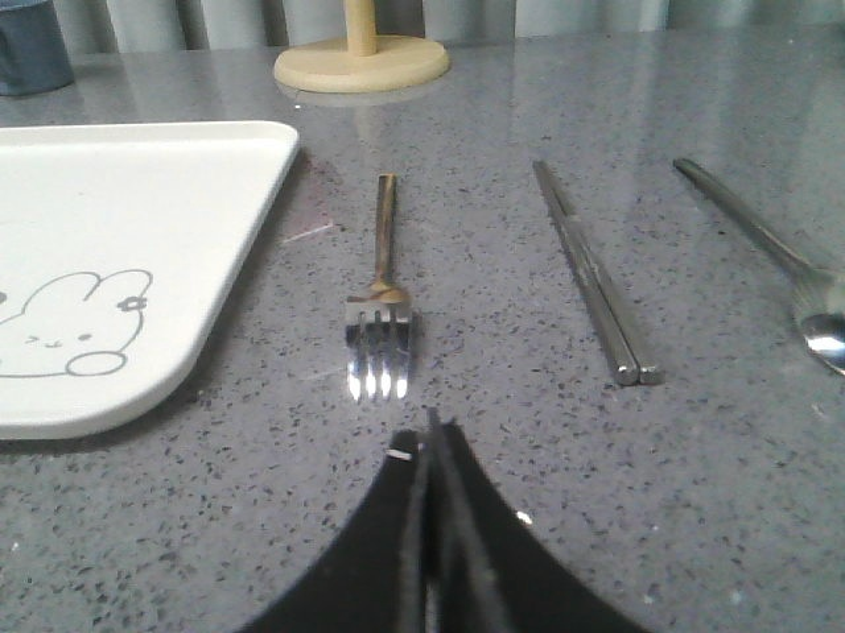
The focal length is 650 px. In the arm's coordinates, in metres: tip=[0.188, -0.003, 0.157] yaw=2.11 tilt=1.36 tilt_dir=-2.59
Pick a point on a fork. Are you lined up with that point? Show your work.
Fork: pixel (379, 315)
Spot straight below the gripper: below the picture
Error right in the picture ≈ -0.021 m
Error up in the picture ≈ 0.114 m
Picture right, in the arm's axes = (cos(yaw), sin(yaw)) = (cos(2.11), sin(2.11)) = (-0.513, 0.858)
Picture up, in the arm's axes = (-sin(yaw), cos(yaw)) = (-0.858, -0.513)
Move = error right · picture right + error up · picture up = -0.021 · (-0.513, 0.858) + 0.114 · (-0.858, -0.513) = (-0.087, -0.077) m
New position = tip + move = (0.188, -0.003) + (-0.087, -0.077) = (0.101, -0.080) m
Length of the move = √((-0.087)² + (-0.077)²) = 0.116 m
Lined up (within 0.02 m)? 0.116 ≥ 0.02, so no
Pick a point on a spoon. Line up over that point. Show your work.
Spoon: pixel (816, 284)
Spot straight below the gripper: below the picture
Error right in the picture ≈ 0.141 m
Error up in the picture ≈ 0.129 m
Picture right, in the arm's axes = (cos(yaw), sin(yaw)) = (cos(2.11), sin(2.11)) = (-0.513, 0.858)
Picture up, in the arm's axes = (-sin(yaw), cos(yaw)) = (-0.858, -0.513)
Move = error right · picture right + error up · picture up = 0.141 · (-0.513, 0.858) + 0.129 · (-0.858, -0.513) = (-0.183, 0.055) m
New position = tip + move = (0.188, -0.003) + (-0.183, 0.055) = (0.005, 0.052) m
Length of the move = √((-0.183)² + 0.055²) = 0.191 m
Lined up already (within 0.02 m)? 0.191 ≥ 0.02, so no
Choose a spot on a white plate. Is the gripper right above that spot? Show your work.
White plate: pixel (130, 223)
Spot straight below the gripper: below the picture
Error right in the picture ≈ -0.150 m
Error up in the picture ≈ 0.211 m
Picture right, in the arm's axes = (cos(yaw), sin(yaw)) = (cos(2.11), sin(2.11)) = (-0.513, 0.858)
Picture up, in the arm's axes = (-sin(yaw), cos(yaw)) = (-0.858, -0.513)
Move = error right · picture right + error up · picture up = -0.150 · (-0.513, 0.858) + 0.211 · (-0.858, -0.513) = (-0.104, -0.237) m
New position = tip + move = (0.188, -0.003) + (-0.104, -0.237) = (0.084, -0.240) m
Length of the move = √((-0.104)² + (-0.237)²) = 0.259 m
Lined up (within 0.02 m)? 0.259 ≥ 0.02, so no
